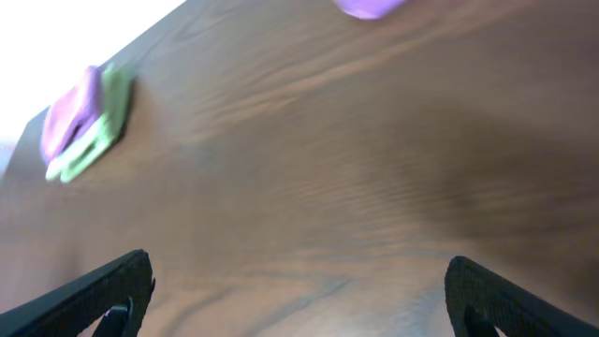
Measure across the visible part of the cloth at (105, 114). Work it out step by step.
Real span ≈ 23.4 cm
Opposite edges: (65, 183), (129, 74)
Apparent span = √((129 - 65)² + (183 - 74)²) = 126 px
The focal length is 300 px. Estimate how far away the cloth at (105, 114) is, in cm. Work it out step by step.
Depth = focal length · real span / apparent span = 300 · 23.4 / 126 = 55.7 cm
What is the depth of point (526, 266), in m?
0.165
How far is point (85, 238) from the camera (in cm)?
44.6
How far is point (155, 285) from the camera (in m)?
0.325
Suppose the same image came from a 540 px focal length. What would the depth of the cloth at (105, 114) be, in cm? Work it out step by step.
Depth = focal length · real span / apparent span = 540 · 23.4 / 126 = 100.3 cm
